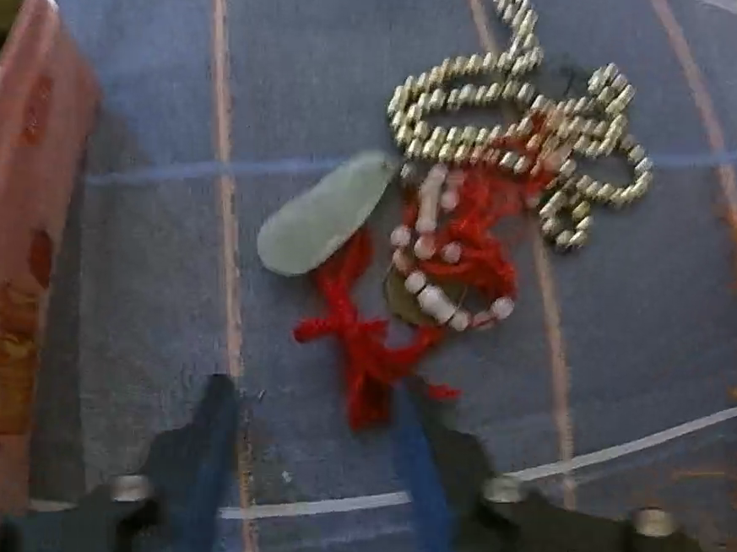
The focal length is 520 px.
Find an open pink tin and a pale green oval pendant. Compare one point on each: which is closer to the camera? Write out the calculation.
Open pink tin: at (4, 283), depth ≈ 10.7 cm
Pale green oval pendant: at (325, 224), depth ≈ 13.4 cm
Compare the depths: 10.7 < 13.4
Closer to the camera: open pink tin
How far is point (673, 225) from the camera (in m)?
0.15
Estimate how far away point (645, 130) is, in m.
0.15
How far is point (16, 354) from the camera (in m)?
0.11
